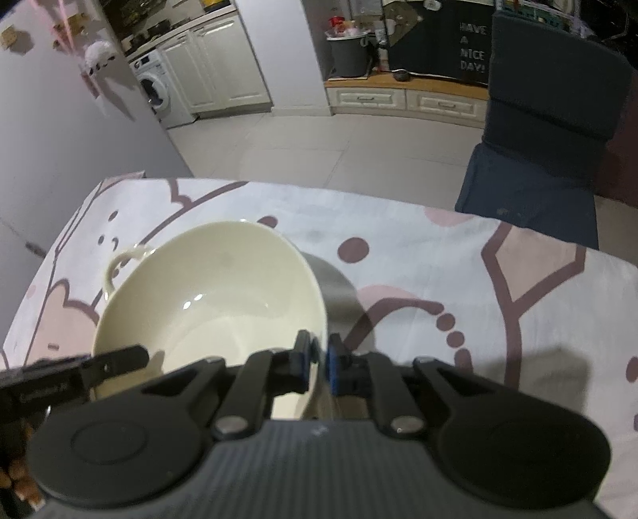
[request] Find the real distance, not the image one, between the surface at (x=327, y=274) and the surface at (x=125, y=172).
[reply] 893 mm
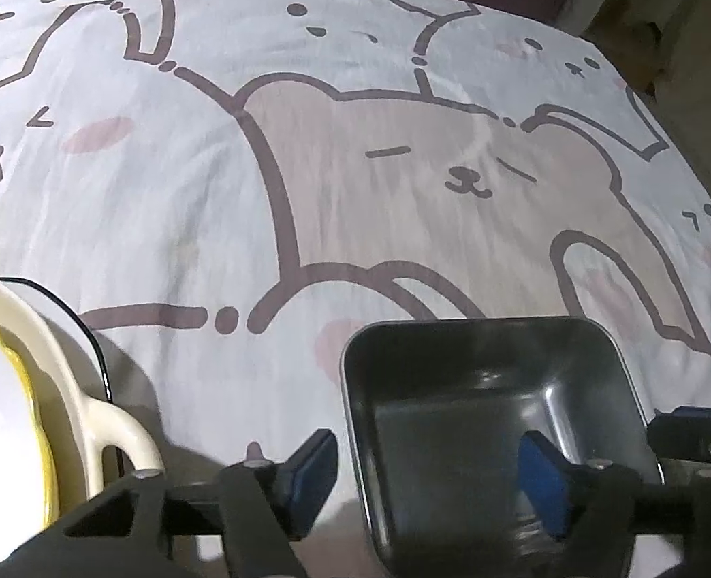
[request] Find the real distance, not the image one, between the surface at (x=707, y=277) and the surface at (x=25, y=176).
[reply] 518 mm
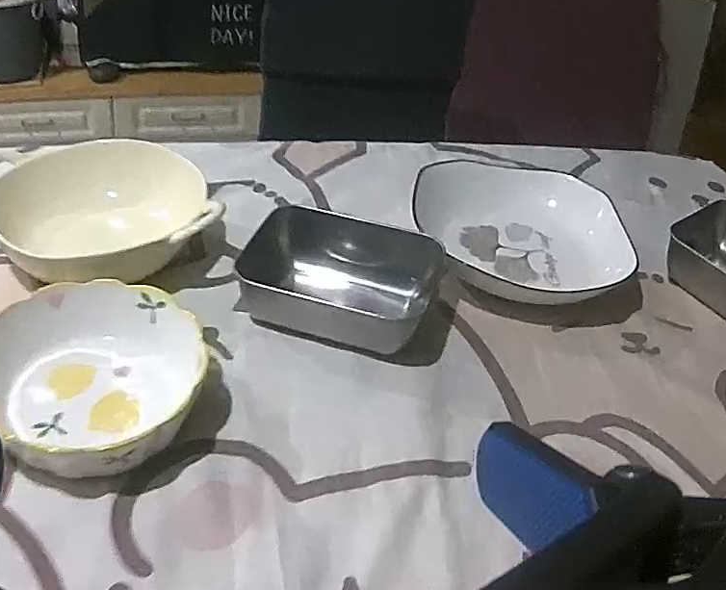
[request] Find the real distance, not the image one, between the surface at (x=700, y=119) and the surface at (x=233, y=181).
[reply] 2517 mm
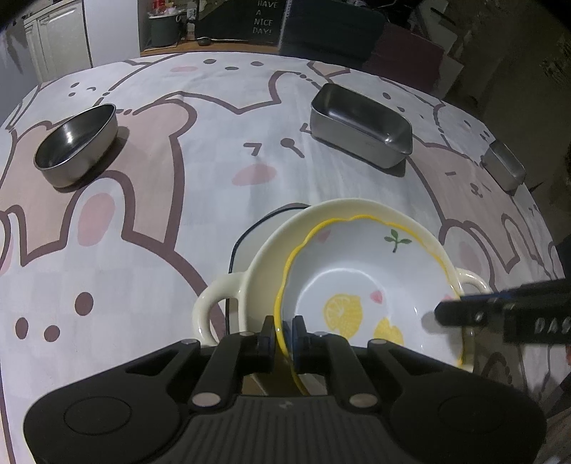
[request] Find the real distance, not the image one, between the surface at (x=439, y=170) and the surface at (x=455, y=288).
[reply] 264 mm
